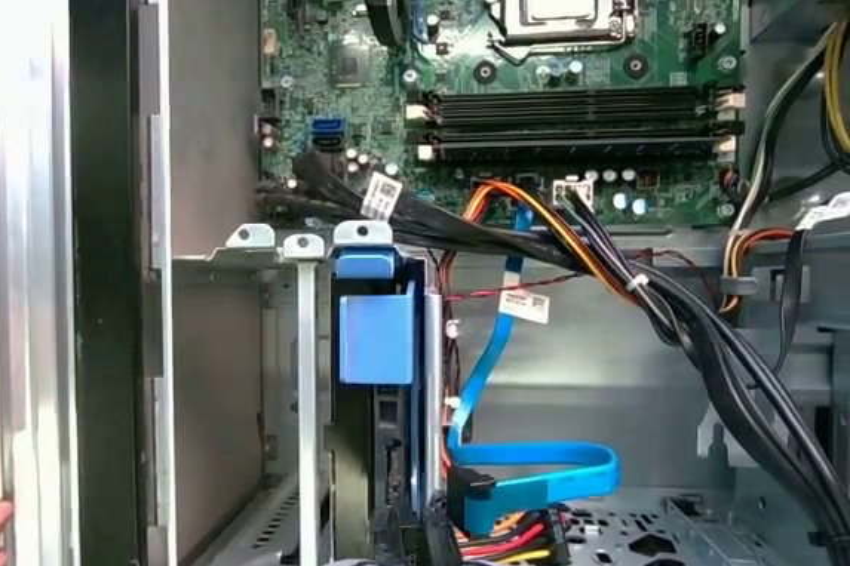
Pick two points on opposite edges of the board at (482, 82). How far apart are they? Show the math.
Real size ≈ 24.0 cm
Edge pixels: (264, 82), (739, 82)
Size in the image = 739 - 264 = 475 px
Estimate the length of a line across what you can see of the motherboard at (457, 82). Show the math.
Real size ≈ 24.1 cm
Edge pixels: (263, 82), (739, 82)
Size in the image = 739 - 263 = 476 px
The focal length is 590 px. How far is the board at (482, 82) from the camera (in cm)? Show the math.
Distance from the camera = focal length * real size / size in the image = 590 * 24.0 / 475 = 29.8 cm
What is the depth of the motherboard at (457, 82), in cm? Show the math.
Distance from the camera = focal length * real size / size in the image = 590 * 24.1 / 476 = 29.9 cm
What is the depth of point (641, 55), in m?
0.292
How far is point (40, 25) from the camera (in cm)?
35.4
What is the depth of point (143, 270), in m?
0.169
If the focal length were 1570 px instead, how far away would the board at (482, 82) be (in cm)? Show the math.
Distance from the camera = focal length * real size / size in the image = 1570 * 24.0 / 475 = 79.3 cm
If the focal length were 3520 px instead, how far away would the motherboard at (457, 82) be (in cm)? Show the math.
Distance from the camera = focal length * real size / size in the image = 3520 * 24.1 / 476 = 178.2 cm
